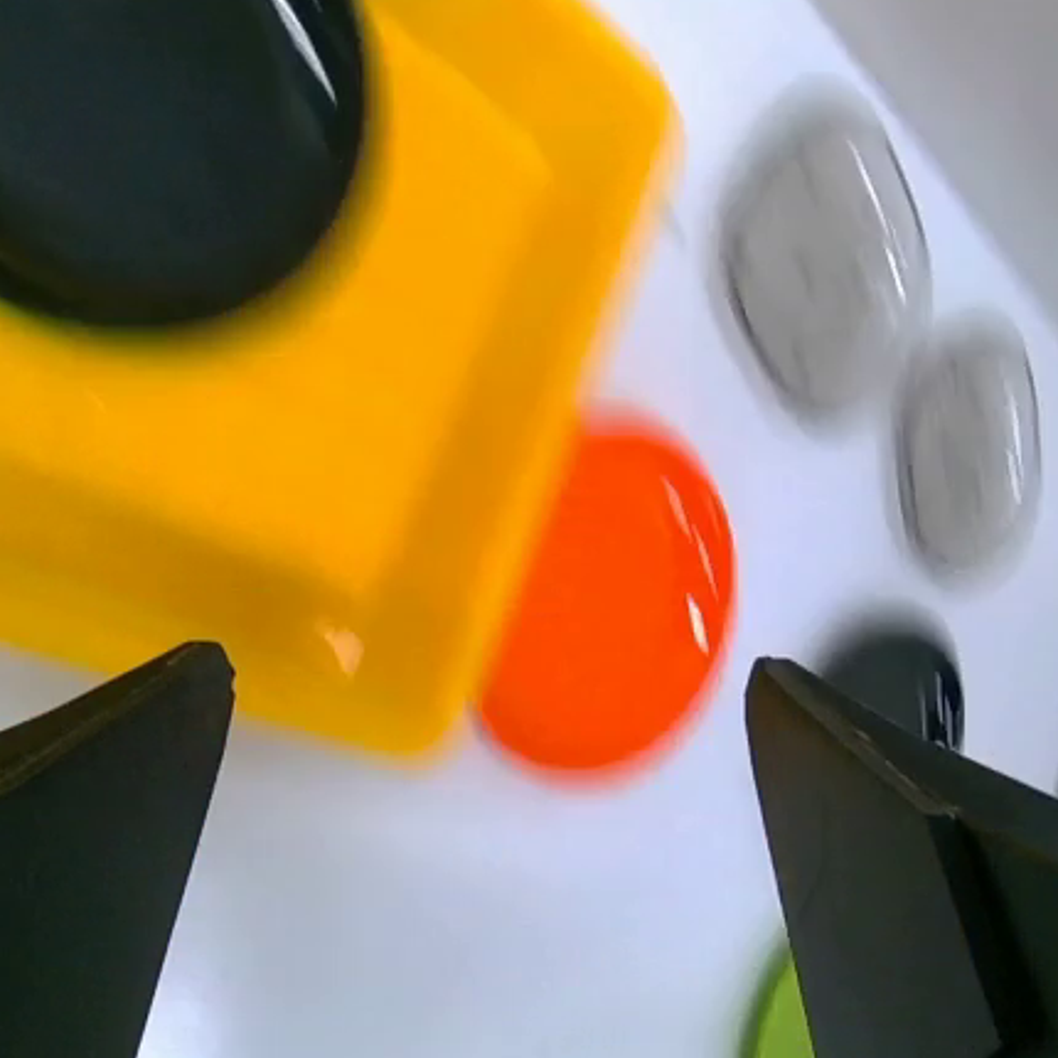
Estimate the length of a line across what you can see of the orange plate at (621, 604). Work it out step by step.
True size ≈ 14.9 cm
Edges: (567, 771), (686, 451)
Size in the image = sqrt((686 - 567)^2 + (771 - 451)^2) = 341 px
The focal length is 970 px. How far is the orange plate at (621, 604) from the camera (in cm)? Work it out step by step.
Distance = focal length * true size / size in the image = 970 * 14.9 / 341 = 42.4 cm
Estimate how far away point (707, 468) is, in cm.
44.8
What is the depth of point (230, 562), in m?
0.312
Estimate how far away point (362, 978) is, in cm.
36.1
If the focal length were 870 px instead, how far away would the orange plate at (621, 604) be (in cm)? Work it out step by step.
Distance = focal length * true size / size in the image = 870 * 14.9 / 341 = 38.0 cm
